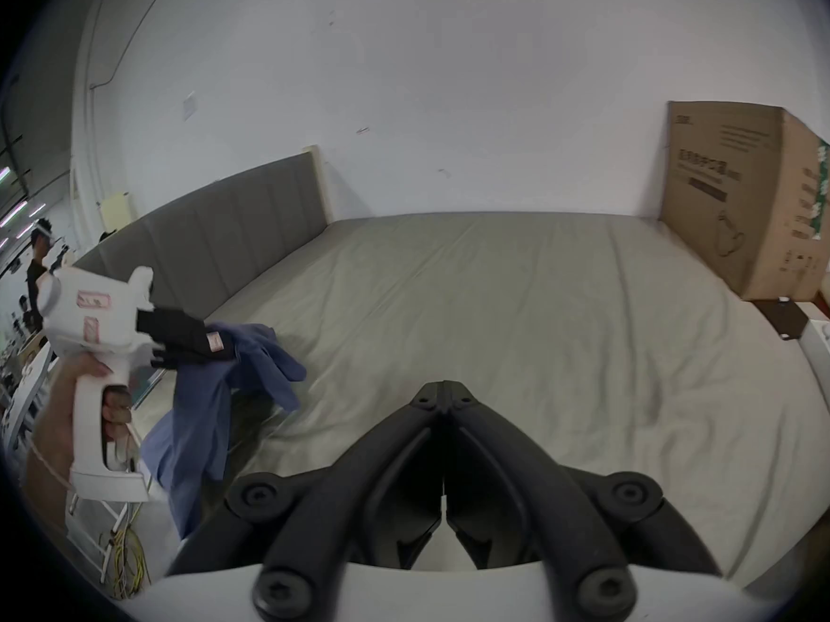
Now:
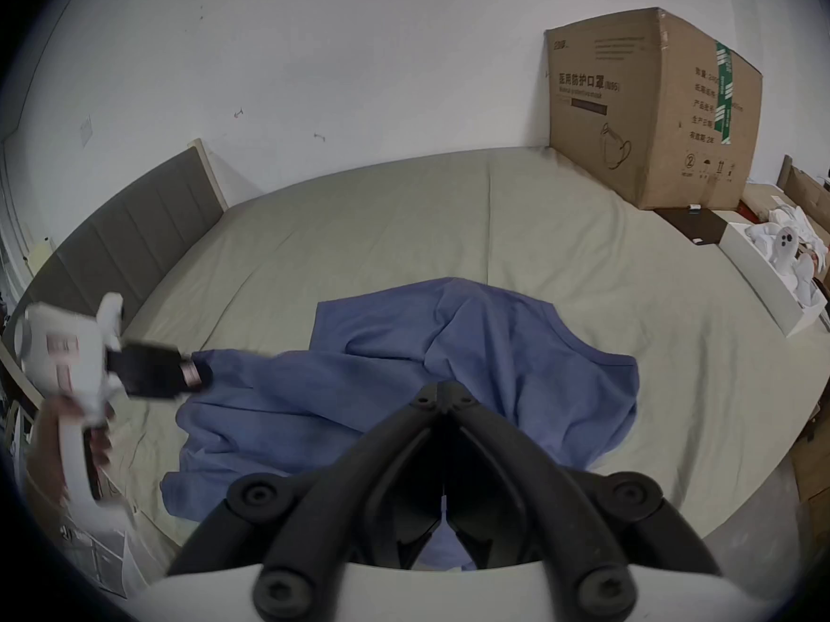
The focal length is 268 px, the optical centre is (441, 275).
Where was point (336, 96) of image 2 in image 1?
[466, 136]
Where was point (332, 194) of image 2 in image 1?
[458, 236]
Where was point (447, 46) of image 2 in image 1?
[579, 105]
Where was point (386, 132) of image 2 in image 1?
[511, 181]
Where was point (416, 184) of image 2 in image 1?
[547, 243]
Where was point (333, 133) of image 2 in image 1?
[458, 171]
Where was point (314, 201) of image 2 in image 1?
[439, 239]
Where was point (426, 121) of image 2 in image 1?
[551, 177]
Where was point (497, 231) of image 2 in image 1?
[634, 313]
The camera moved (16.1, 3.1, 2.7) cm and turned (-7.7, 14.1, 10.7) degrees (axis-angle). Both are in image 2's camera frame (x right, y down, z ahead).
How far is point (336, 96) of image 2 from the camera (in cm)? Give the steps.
Match in image 1: (466, 136)
Lens distortion: too large to triangulate
Depth ≈ 81.8 cm
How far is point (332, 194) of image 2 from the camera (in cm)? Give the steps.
Match in image 1: (458, 236)
Lens distortion: too large to triangulate
Depth ≈ 78.3 cm
